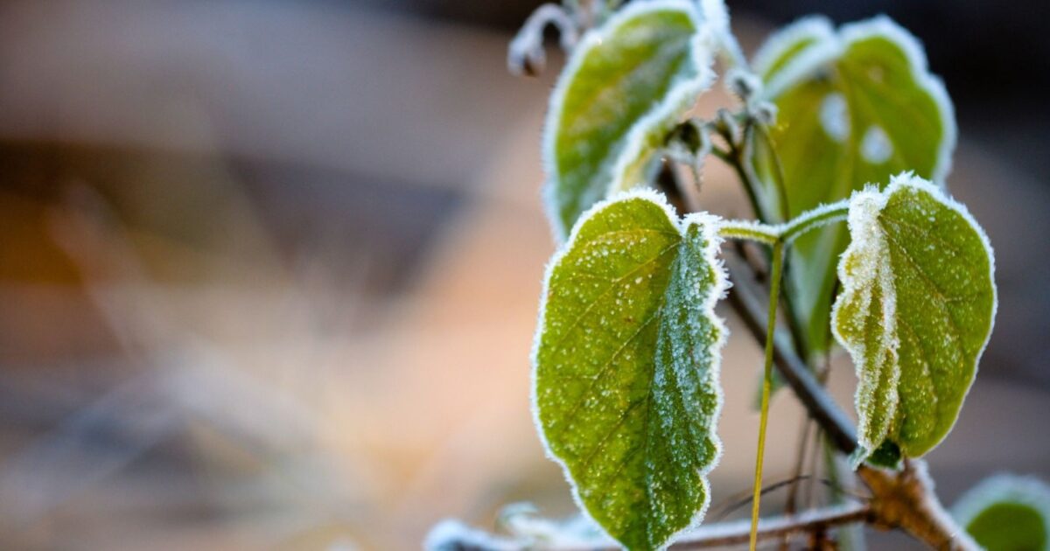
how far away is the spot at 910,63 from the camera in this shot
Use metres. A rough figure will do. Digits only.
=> 0.21
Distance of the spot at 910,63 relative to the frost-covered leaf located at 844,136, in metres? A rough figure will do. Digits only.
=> 0.02
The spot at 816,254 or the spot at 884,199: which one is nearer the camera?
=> spot at 884,199
